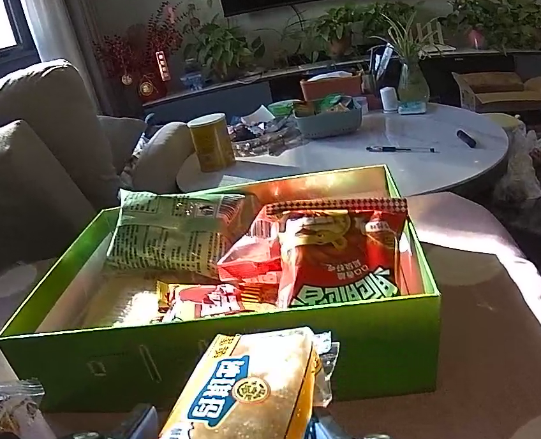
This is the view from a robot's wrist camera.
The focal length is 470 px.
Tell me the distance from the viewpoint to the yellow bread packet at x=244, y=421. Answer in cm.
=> Around 11.6 cm.
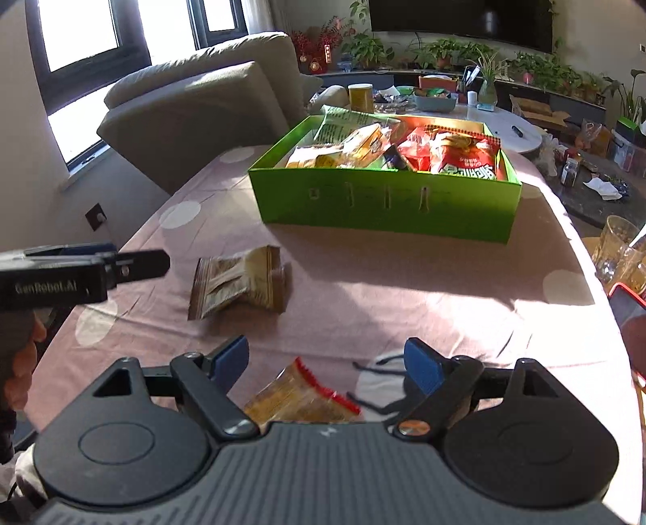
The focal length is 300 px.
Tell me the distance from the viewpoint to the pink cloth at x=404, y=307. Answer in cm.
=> Around 23.0 cm.
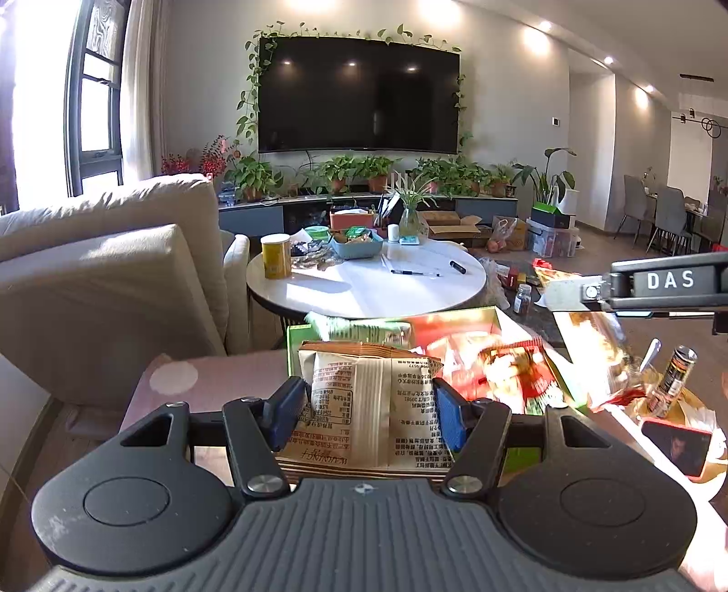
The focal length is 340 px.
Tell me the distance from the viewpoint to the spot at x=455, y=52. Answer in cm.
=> Around 218.7 cm.
